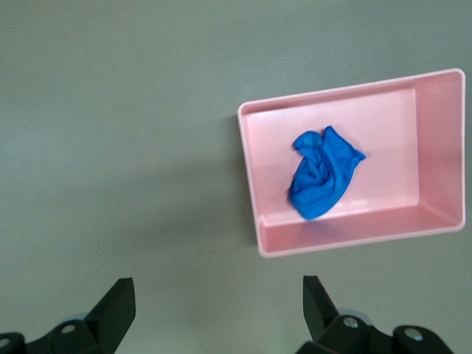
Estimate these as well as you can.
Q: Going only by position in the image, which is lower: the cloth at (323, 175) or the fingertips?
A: The fingertips are lower in the image.
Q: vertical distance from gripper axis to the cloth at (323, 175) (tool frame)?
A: The cloth is 1.0 inches up.
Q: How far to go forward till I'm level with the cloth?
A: Looks like 13.4 inches.
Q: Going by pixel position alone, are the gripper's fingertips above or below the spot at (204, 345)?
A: In the picture, the gripper's fingertips are above the spot at (204, 345).
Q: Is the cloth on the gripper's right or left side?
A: Should be right.
